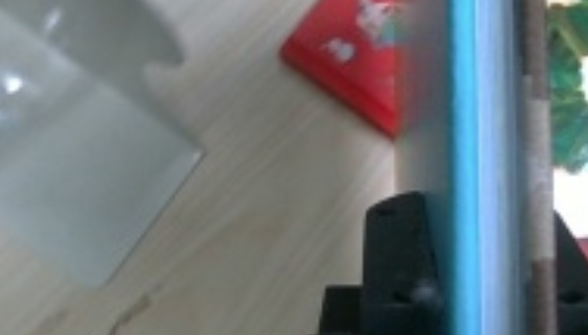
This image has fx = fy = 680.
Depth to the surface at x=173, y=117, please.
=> About 35.3 cm.
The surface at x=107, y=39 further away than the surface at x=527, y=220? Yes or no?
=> Yes.
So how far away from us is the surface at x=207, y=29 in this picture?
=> About 36.6 cm.
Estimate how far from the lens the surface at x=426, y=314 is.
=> About 7.9 cm.
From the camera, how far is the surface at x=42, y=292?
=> About 33.4 cm.
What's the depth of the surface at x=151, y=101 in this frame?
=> About 35.0 cm.
